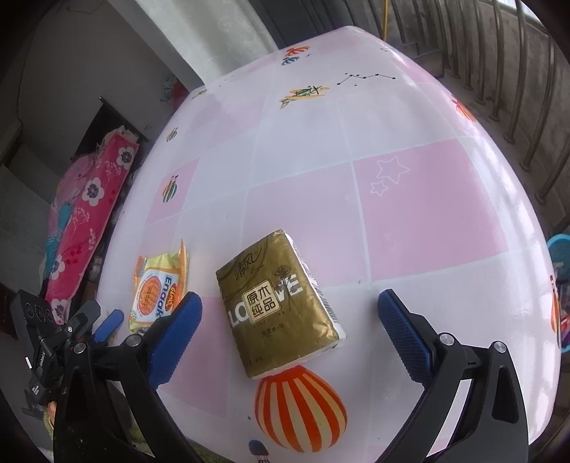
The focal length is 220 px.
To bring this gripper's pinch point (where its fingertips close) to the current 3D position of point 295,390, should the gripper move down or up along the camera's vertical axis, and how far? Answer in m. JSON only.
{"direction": "down", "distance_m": 0.059}

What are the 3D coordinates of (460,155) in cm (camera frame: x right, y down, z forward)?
(13.0, -6.1, 12.4)

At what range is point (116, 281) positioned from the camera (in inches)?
10.03

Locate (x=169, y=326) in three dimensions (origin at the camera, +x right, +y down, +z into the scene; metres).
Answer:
(-0.051, 0.039, 0.076)

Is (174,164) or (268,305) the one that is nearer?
(268,305)

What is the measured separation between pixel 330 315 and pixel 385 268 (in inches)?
1.76

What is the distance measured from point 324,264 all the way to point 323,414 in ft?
0.318

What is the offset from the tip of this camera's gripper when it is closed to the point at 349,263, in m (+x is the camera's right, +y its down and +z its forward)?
(0.035, -0.019, 0.004)

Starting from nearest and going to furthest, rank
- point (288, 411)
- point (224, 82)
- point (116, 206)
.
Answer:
point (288, 411) → point (224, 82) → point (116, 206)

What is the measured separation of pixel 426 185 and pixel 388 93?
0.437 ft

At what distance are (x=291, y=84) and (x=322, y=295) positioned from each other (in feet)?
1.023

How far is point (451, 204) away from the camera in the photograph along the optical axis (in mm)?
115

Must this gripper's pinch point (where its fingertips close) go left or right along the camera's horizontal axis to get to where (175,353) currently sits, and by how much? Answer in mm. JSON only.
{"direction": "left", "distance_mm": 51}

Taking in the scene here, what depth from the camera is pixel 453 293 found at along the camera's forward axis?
95 millimetres

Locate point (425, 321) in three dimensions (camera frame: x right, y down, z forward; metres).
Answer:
(0.058, 0.038, 0.076)

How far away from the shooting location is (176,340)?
0.256 ft

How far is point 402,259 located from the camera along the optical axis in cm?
11.8

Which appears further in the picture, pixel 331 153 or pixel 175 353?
pixel 331 153

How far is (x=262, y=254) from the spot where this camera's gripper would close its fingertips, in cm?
3.0

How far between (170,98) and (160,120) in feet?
2.532

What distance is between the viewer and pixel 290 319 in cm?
10.6

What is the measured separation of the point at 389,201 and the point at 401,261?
4.4 cm

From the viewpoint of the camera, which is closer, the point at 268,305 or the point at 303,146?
the point at 268,305

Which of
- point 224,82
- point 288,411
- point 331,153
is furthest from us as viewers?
point 224,82

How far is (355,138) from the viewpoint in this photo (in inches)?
6.97

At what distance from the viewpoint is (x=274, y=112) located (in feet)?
0.845

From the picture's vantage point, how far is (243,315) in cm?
11.7
